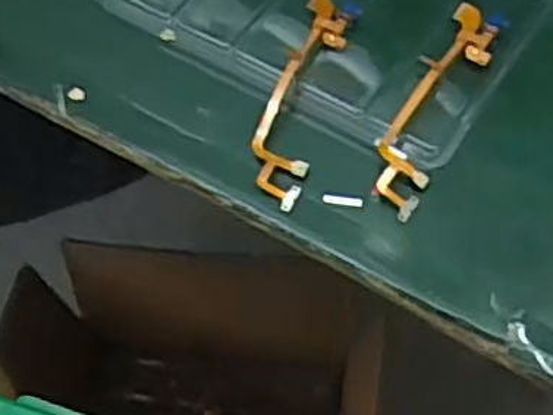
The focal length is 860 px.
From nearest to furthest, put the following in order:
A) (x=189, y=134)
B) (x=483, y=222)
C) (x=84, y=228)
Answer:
(x=483, y=222) → (x=189, y=134) → (x=84, y=228)

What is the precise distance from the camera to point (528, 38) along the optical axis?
44.4 cm

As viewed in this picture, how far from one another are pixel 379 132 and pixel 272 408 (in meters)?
0.604

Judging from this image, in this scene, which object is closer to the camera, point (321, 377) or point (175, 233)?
point (321, 377)

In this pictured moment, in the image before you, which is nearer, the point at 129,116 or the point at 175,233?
the point at 129,116

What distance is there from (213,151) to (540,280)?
166mm

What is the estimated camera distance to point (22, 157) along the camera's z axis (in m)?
0.939

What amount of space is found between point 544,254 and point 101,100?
0.780 feet

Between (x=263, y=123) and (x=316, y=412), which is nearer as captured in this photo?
(x=263, y=123)

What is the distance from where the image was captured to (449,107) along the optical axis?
0.425m

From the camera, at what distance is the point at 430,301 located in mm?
375

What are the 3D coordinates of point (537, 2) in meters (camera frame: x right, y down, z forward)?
(0.141, -0.111, 0.458)

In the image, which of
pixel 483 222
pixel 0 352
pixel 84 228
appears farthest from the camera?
pixel 84 228

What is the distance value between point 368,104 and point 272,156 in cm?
5.6

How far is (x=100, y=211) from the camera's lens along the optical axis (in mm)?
1248

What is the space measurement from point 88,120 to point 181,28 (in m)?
0.075

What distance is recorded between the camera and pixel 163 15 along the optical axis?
0.481 metres

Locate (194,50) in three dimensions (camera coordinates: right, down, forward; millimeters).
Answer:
(-44, -85, 465)

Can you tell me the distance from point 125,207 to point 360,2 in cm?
84.1

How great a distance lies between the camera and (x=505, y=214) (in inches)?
15.65

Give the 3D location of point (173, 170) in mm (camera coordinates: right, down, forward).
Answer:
(-51, -18, 429)

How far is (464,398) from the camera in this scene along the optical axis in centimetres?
109.5

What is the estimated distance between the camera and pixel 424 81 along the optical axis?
0.422m
